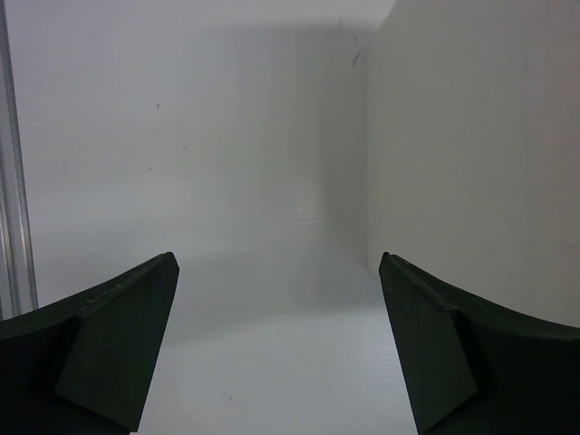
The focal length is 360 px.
Question: Tell me the distance from the viewpoint to pixel <267, 306>.
Answer: 367 millimetres.

Question: Tell me the distance from the viewpoint to pixel <366, 81>.
Answer: 378 millimetres.

Question: Tell me the distance from the viewpoint to pixel <85, 336>.
Answer: 85 millimetres.

